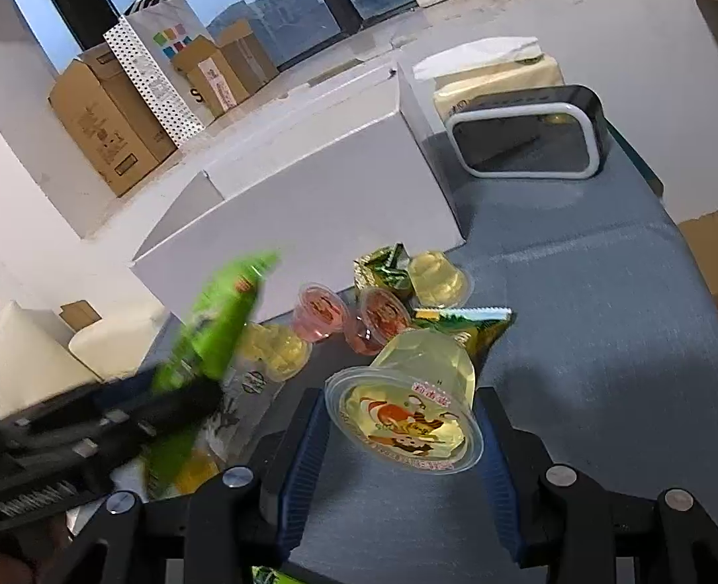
How far does the camera sit from point x=443, y=324? Answer in a sentence.
From where the picture was taken, point x=443, y=324 is about 24.3 cm away.
I need the actual distance from the grey table at x=635, y=300 to point x=443, y=324, not the on-screen one. Answer in a sentence.
The vector from the grey table at x=635, y=300 to point x=443, y=324 has a length of 11.8 cm.
The grey table at x=635, y=300 and point x=127, y=318: which is further from the camera? Answer in a sentence.
Of the grey table at x=635, y=300 and point x=127, y=318, the one farther from the camera is point x=127, y=318.
